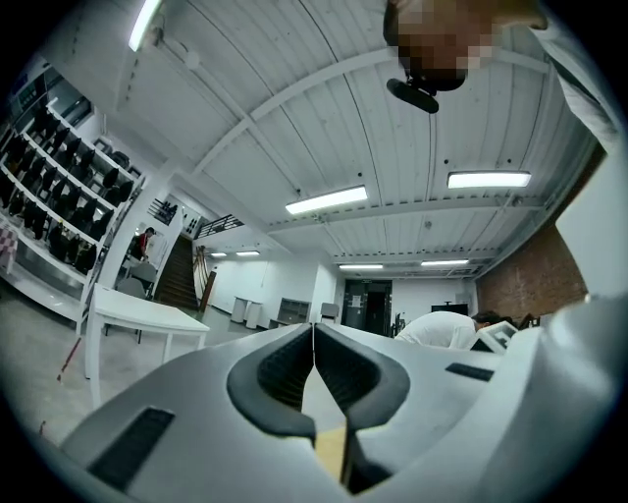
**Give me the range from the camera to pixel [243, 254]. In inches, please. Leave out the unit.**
221.7

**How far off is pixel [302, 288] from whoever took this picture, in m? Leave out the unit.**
3.915

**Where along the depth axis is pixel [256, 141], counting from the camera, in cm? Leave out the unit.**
167.8

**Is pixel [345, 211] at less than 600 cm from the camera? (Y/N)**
Y.

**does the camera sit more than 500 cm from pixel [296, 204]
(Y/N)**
N.

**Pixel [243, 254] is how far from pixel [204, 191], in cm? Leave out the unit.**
361.2

